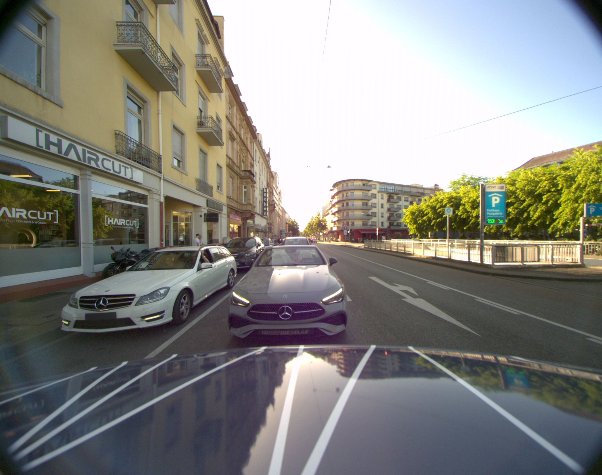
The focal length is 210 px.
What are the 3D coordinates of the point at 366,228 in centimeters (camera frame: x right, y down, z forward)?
(1873, -332, 6115)

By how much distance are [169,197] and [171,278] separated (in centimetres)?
828

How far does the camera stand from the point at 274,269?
538cm

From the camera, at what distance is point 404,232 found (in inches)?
2710

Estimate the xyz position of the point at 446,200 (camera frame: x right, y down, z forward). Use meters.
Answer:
(18.62, -5.09, 27.32)

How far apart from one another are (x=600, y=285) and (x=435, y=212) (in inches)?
953

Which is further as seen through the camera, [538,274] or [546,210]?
[546,210]

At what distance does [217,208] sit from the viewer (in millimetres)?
16919

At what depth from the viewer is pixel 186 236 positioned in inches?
611

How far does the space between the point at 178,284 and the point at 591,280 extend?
42.0 ft

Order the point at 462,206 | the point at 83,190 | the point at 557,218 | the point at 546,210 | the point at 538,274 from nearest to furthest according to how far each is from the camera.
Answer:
1. the point at 83,190
2. the point at 538,274
3. the point at 557,218
4. the point at 546,210
5. the point at 462,206

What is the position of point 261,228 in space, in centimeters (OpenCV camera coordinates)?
(-688, -190, 3587)

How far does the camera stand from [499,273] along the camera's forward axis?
29.5ft

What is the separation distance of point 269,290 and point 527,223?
83.0 feet

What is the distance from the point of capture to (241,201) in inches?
934

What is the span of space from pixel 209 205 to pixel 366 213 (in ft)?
177

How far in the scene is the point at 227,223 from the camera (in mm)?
19161

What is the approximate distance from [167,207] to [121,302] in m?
11.8

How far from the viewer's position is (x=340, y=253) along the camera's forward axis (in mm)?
20947

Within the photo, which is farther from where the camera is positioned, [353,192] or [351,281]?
[353,192]

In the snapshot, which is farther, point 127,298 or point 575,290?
point 575,290

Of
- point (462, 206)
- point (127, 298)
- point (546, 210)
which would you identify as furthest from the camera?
point (462, 206)

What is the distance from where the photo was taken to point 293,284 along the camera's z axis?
3.46 m
